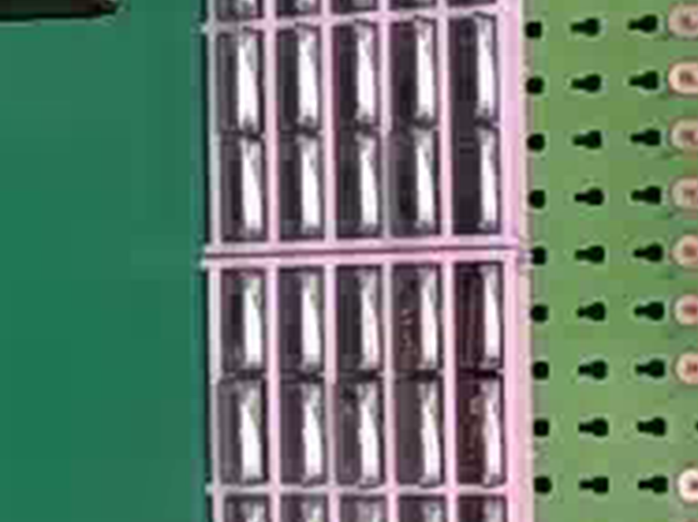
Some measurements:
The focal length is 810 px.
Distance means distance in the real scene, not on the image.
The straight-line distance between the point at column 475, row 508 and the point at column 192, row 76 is 367 millimeters.
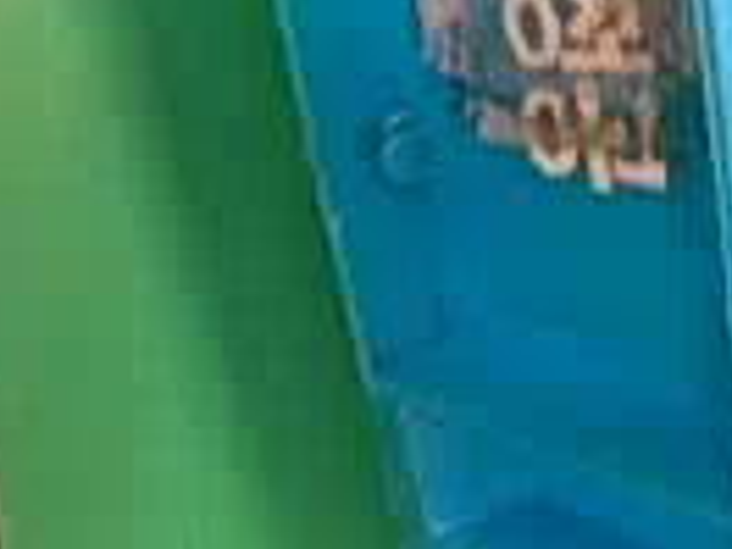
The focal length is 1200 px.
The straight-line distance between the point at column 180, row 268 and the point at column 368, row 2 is 60 millimeters.
